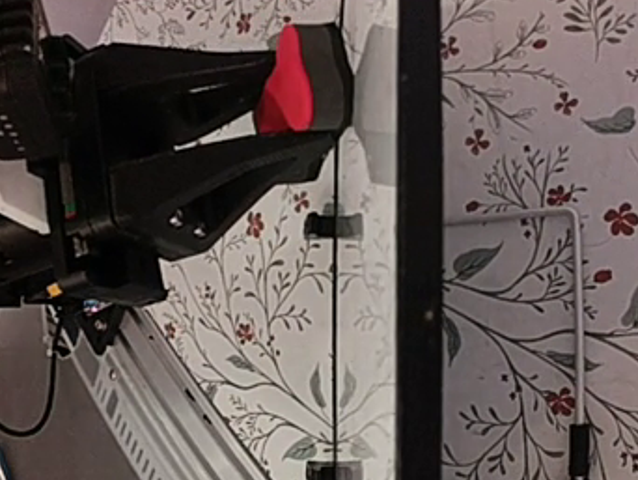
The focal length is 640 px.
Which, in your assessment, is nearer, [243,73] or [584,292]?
[243,73]

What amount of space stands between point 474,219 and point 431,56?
264 millimetres

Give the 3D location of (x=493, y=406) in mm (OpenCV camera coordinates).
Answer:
(91, 88, 319)

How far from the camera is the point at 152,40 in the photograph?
577 millimetres

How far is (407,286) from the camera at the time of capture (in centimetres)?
7.8

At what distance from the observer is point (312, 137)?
0.726 ft

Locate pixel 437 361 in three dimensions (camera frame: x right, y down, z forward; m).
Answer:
(0.015, 0.015, 0.077)

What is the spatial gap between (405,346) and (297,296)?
1.125ft

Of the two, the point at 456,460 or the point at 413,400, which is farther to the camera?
the point at 456,460

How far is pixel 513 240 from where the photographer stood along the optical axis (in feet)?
1.052

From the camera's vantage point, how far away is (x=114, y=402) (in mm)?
565

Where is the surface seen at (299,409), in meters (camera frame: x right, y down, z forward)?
(-0.014, 0.111, 0.410)

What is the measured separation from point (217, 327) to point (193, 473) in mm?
123

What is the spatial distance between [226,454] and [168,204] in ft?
0.973

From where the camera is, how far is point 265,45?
1.525ft

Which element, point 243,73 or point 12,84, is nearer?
point 12,84

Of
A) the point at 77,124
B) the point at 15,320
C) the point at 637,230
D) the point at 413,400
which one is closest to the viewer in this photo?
the point at 413,400

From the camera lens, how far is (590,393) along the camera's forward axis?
0.935 feet

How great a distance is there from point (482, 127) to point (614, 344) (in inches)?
5.40

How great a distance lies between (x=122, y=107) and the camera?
230 millimetres

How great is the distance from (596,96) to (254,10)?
285mm

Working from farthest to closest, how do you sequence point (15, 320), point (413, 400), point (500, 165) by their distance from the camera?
point (15, 320), point (500, 165), point (413, 400)

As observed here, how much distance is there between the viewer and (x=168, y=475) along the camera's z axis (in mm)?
503
